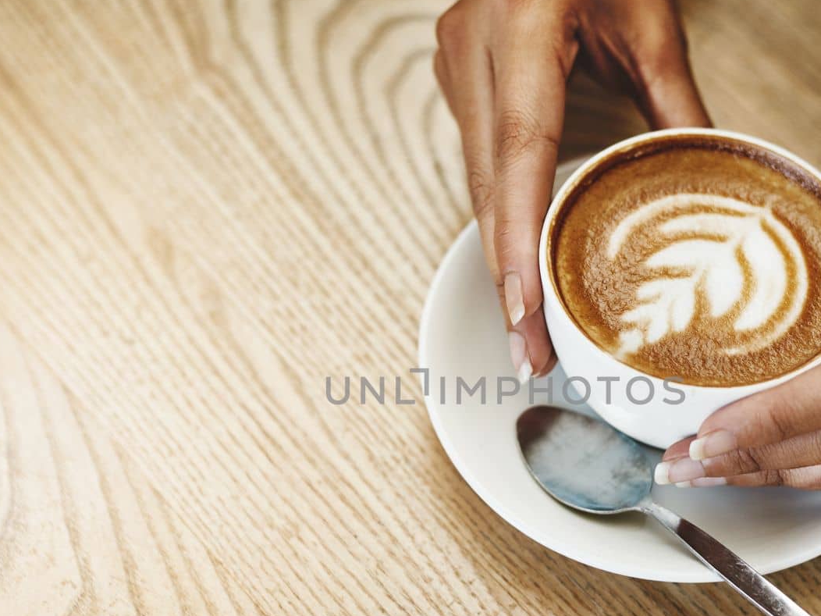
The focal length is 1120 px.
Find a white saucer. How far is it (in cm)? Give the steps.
Pixel: (583, 534)
Edges: (418, 354), (804, 560)
Size in pixels = √((804 - 418)² + (560 - 354)²) = 438 px
Real size ≈ 12.9 cm
Depth = focal length × real size / size in pixels = 1120 × 12.9 / 438 = 33.0 cm
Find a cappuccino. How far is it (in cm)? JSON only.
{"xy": [706, 259], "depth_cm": 33.4}
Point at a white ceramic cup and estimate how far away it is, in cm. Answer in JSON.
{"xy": [670, 398], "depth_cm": 30.6}
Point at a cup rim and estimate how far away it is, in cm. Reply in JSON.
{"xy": [705, 133], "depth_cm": 34.4}
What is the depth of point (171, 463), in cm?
35.3
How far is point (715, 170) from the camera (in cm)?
34.6
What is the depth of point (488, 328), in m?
0.36
